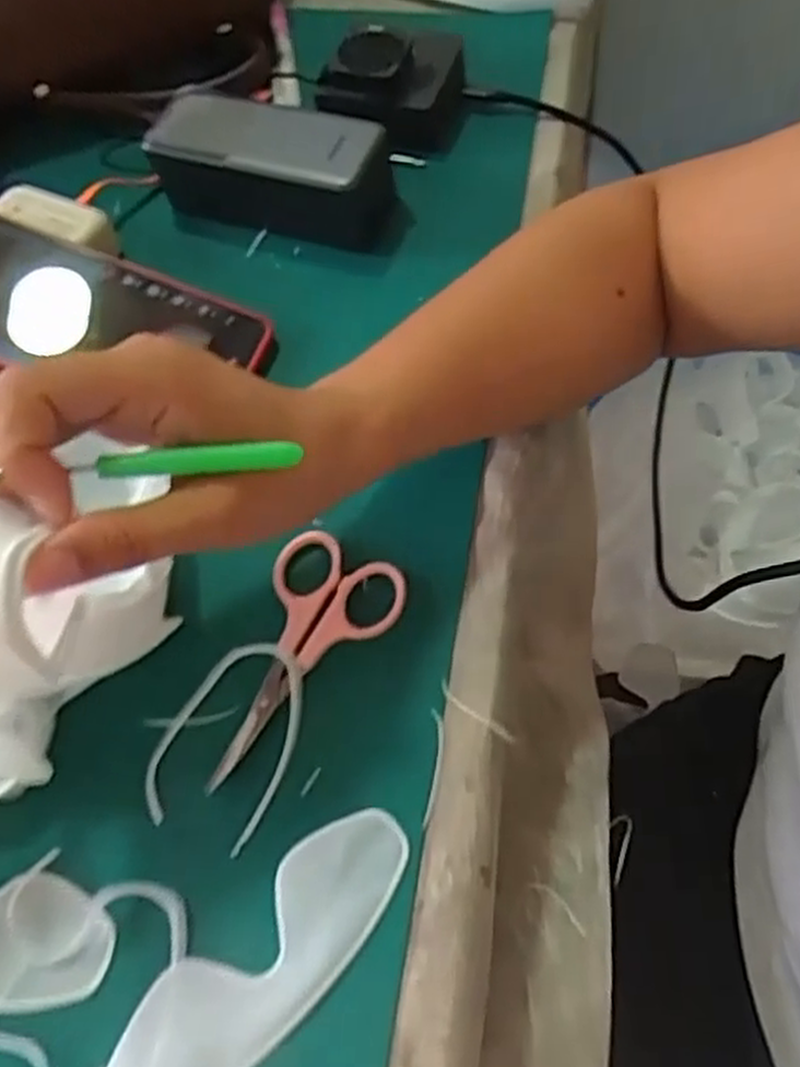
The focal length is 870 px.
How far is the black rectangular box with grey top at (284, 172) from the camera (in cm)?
48.1
